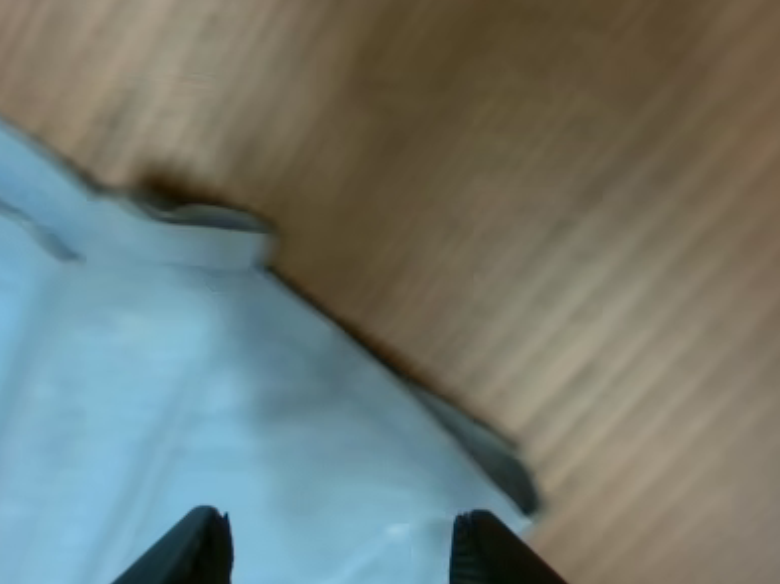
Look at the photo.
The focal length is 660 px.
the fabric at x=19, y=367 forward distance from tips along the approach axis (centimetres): 6.3
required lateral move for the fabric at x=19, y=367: left
